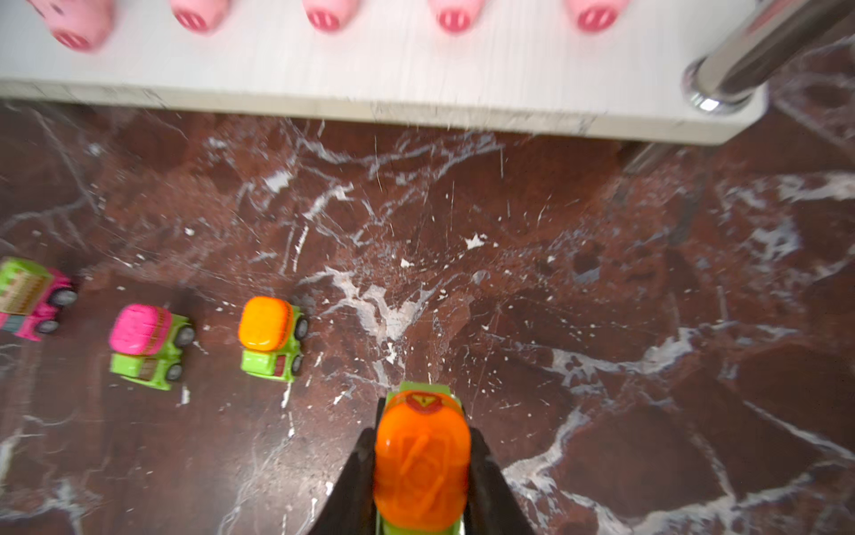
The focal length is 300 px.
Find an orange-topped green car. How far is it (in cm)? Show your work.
Pixel: (274, 324)
Opposite edges: (238, 331), (299, 344)
Apparent span = √((299 − 238)² + (344 − 331)²) = 62 px
Actual span ≈ 3.7 cm
Depth = focal length × actual span / apparent span = 300 × 3.7 / 62 = 17.9 cm
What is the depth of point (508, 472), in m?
0.181
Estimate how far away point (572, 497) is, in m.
0.176
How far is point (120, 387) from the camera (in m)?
0.217
